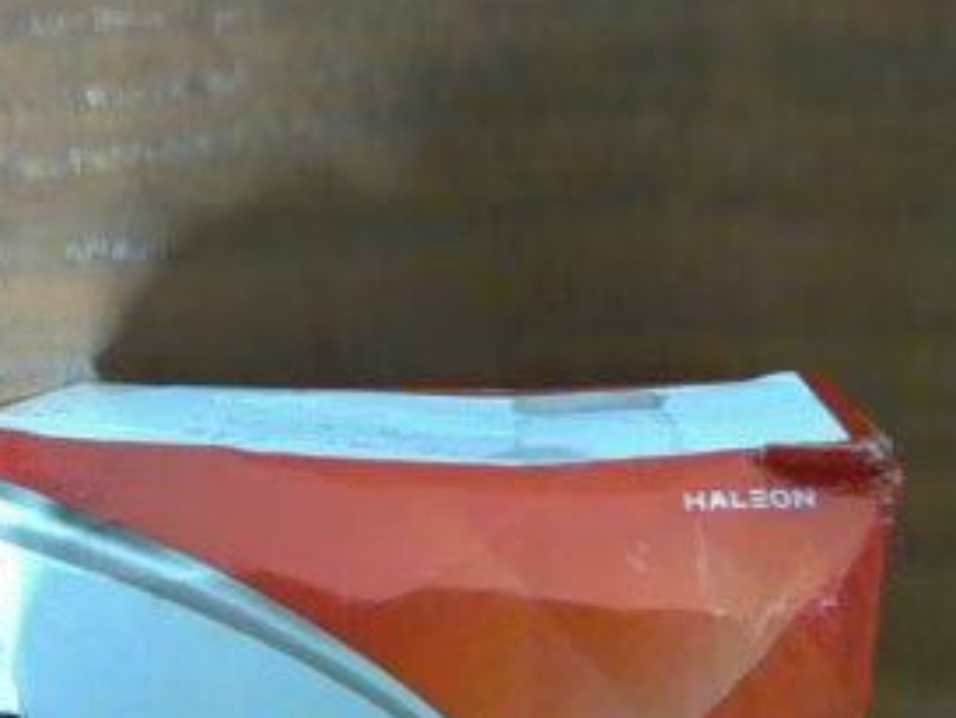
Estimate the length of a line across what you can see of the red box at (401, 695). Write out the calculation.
Real size ≈ 5.8 cm
Edges: (19, 695), (866, 695)
Size in pixels = 866 - 19 = 847 px
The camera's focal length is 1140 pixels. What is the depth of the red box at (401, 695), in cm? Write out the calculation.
Depth = focal length · real size / size in pixels = 1140 · 5.8 / 847 = 7.8 cm
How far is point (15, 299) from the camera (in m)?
0.112
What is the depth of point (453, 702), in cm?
7.6
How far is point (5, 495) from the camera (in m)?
0.078
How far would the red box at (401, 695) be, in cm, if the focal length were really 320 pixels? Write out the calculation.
Depth = focal length · real size / size in pixels = 320 · 5.8 / 847 = 2.2 cm
